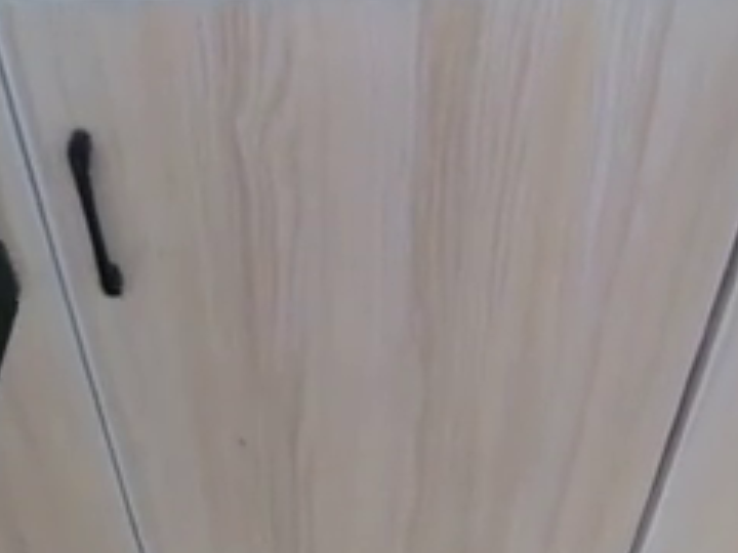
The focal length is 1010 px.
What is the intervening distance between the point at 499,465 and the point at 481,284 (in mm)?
219

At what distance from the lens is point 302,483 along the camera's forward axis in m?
0.86

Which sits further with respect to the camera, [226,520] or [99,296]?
[226,520]

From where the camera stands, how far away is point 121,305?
708 millimetres

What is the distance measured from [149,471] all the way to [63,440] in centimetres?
7.8

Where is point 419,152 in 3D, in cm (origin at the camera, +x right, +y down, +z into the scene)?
(3.0, -7.5, 62.1)

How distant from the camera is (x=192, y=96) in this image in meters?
0.59

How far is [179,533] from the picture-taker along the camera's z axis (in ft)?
3.02

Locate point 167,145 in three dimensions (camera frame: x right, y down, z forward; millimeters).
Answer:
(-123, -79, 612)

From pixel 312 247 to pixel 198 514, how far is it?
0.35m

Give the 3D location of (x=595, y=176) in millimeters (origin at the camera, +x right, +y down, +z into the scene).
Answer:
(140, -62, 638)

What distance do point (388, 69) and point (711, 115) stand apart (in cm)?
19.6

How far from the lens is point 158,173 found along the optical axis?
62.5 cm

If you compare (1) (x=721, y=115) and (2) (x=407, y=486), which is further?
(2) (x=407, y=486)

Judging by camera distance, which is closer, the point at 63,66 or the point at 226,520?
the point at 63,66

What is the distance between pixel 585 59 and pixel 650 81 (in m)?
0.04

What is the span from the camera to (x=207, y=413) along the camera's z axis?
79.6 centimetres

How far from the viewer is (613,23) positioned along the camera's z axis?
1.854 ft

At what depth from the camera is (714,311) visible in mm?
728

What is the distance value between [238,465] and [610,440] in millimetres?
309

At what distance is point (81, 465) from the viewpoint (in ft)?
2.77
